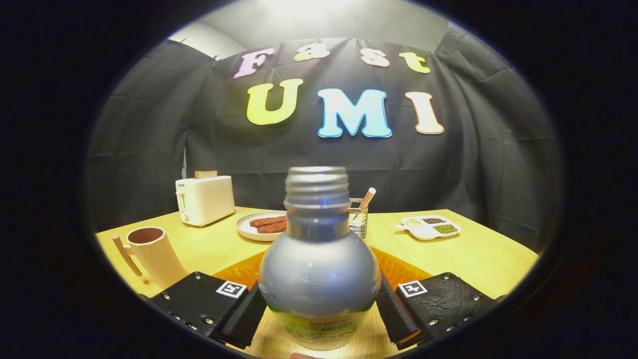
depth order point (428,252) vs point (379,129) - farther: Point (379,129)
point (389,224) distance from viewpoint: 46 centimetres
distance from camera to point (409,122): 65 centimetres
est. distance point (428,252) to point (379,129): 61 centimetres
